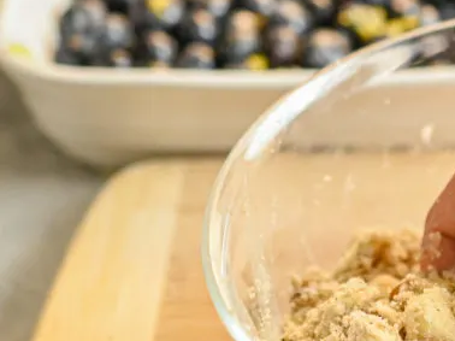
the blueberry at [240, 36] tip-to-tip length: 0.016 meters
